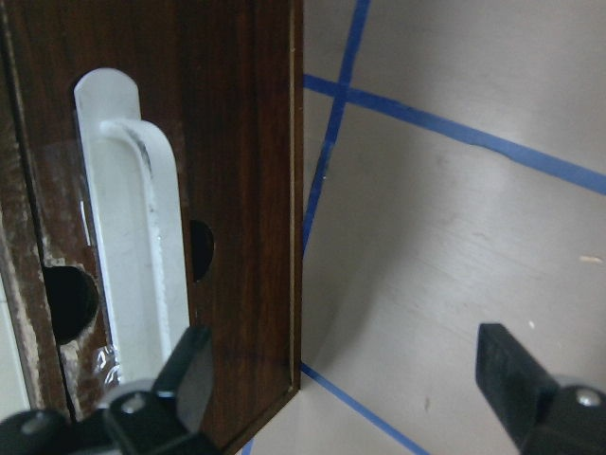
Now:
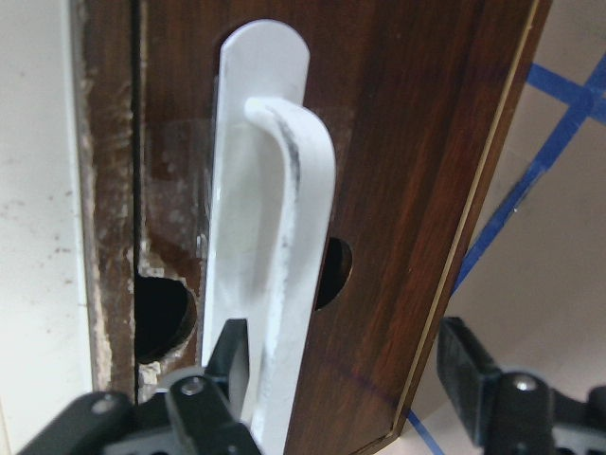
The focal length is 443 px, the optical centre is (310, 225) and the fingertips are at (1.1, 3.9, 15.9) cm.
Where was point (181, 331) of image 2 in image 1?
[88, 311]
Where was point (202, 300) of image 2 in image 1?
[99, 280]
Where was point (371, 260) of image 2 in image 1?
[229, 234]
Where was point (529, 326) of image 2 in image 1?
[359, 260]
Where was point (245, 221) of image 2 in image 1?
[120, 210]
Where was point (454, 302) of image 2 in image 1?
[307, 261]
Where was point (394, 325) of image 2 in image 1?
[264, 288]
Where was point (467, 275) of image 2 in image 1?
[308, 236]
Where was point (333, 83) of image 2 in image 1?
[160, 104]
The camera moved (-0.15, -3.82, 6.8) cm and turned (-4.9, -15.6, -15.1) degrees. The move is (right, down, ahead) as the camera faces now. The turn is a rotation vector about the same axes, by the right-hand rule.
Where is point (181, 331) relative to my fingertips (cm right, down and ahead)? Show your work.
Same point in image 1: (88, 311)
Lens distortion: small
Corrected for the turn = (88, 311) rotated by (4.9, 15.6, 15.1) degrees = (216, 227)
Shift in y = 227 - 331 = -104 px
Pixels from centre = 227 - 225 = 2 px
Depth = (focal length · move down - pixels from centre · move ahead) / shift = (443 · (-3.82) - 2 · 6.8) / (-104) = (-1692.26 - 13.6) / (-104) = -1705.86 / (-104) = 16.4 cm
Right of the camera = (x - centre x) · depth / focal length = (181 - 310) · 16.4 / 443 = -4.8 cm
Down from the camera = (y - centre y) · depth / focal length = (331 - 225) · 16.4 / 443 = 3.9 cm
Offset = (right, down, depth) - fingertips = (-4.8, 3.9, 16.4) - (1.1, 3.9, 15.9) = (-5.9, 0.0, 0.5) cm
If I closed now, would that point be between the fingertips? no
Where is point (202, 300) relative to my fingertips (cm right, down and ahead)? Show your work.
Same point in image 1: (99, 280)
Lens distortion: small
Corrected for the turn = (99, 280) rotated by (4.9, 15.6, 15.1) degrees = (231, 202)
Shift in y = 202 - 300 = -98 px
Pixels from centre = 202 - 225 = -23 px
Depth = (focal length · move down - pixels from centre · move ahead) / shift = (443 · (-3.82) - (-23) · 6.8) / (-98) = (-1692.26 - (-156.4)) / (-98) = -1535.86 / (-98) = 15.7 cm
Right of the camera = (x - centre x) · depth / focal length = (202 - 310) · 15.7 / 443 = -3.8 cm
Down from the camera = (y - centre y) · depth / focal length = (300 - 225) · 15.7 / 443 = 2.7 cm
Offset = (right, down, depth) - fingertips = (-3.8, 2.7, 15.7) - (1.1, 3.9, 15.9) = (-4.9, -1.2, -0.2) cm
If I closed now, would that point be between the fingertips? maybe
